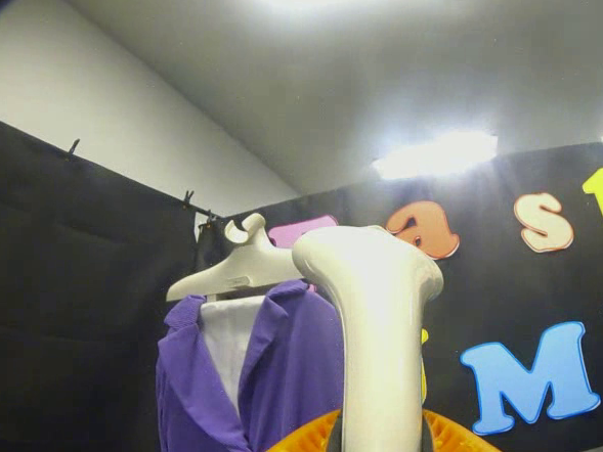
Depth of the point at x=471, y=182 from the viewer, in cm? 103.2
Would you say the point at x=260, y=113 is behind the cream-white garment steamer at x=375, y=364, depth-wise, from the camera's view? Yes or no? Yes.
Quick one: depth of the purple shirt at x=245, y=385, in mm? 363
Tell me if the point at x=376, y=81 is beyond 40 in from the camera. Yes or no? Yes.
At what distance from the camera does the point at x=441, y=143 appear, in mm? 2851
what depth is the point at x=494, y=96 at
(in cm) 218.5
